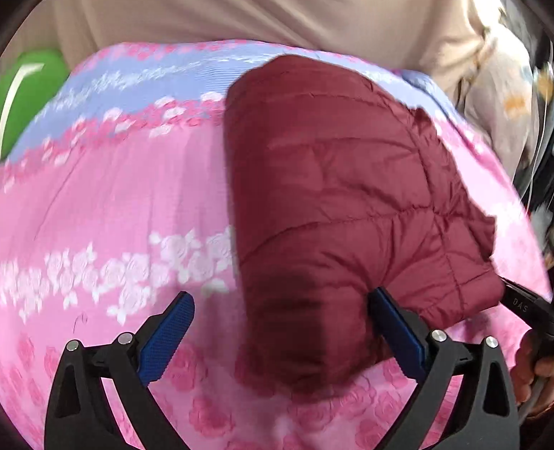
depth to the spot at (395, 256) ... 11.7 cm
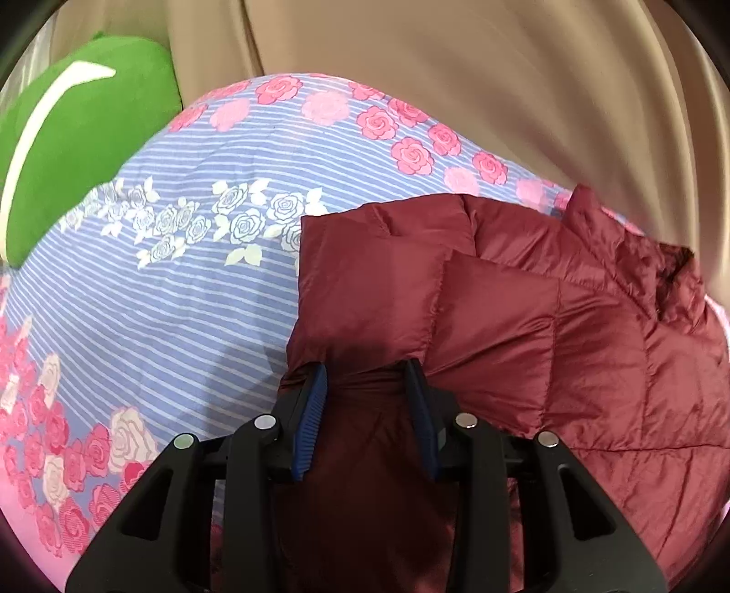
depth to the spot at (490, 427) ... 7.2 cm
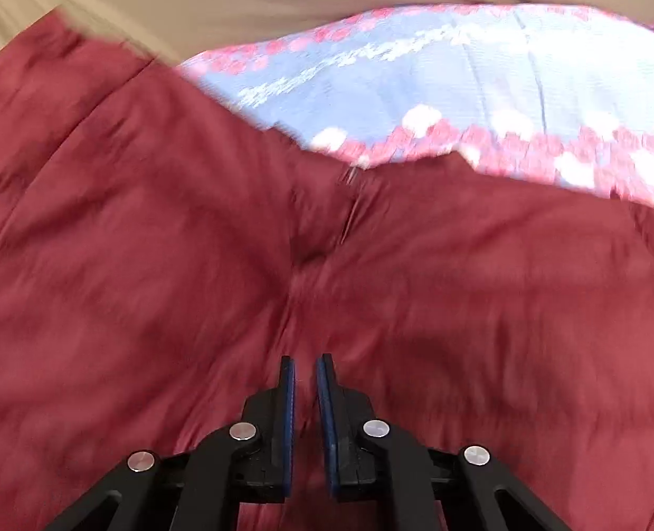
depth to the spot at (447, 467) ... 6.6 cm
